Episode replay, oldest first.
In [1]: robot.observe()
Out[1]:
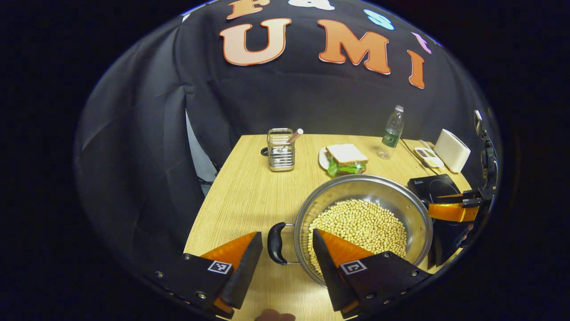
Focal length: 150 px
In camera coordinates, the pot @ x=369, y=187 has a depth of 26cm.
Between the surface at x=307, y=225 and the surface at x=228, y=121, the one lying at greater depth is the surface at x=228, y=121.
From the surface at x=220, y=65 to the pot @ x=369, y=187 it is 74cm.
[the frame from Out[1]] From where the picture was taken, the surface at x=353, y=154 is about 39cm away.
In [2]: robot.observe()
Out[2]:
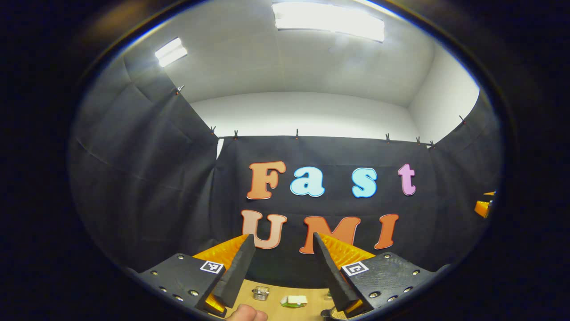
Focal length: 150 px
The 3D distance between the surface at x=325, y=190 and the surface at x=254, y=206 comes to 31cm.
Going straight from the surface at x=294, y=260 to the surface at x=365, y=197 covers 42cm.
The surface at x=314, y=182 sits 56cm from the camera.
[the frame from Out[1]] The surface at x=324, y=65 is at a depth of 45cm.
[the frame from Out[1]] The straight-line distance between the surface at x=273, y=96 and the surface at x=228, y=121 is 28cm.
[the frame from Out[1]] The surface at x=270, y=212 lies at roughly 28cm from the camera.
